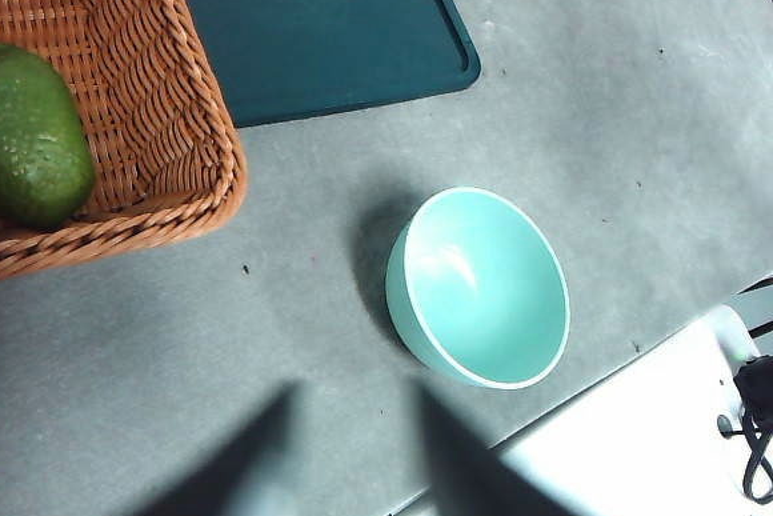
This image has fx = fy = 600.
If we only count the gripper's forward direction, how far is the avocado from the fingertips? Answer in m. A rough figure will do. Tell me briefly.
Roughly 0.14 m.
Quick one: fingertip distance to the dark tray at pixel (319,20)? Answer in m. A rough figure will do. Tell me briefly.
About 0.35 m from the dark tray.
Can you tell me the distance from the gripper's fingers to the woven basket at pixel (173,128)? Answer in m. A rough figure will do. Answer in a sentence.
It measures 0.22 m.
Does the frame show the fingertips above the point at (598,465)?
Yes.
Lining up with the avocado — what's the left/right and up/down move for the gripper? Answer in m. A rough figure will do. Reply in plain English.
0.14 m to the left and 0.03 m up to line up with the avocado.
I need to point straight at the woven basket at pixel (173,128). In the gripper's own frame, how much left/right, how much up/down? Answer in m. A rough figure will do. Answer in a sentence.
The in-plane displacement from the gripper axis to the woven basket at pixel (173,128) amounts to 0.09 m to the left and 0.02 m up.
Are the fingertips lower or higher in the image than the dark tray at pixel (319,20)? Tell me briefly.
In the image, the fingertips appear lower than the dark tray at pixel (319,20).
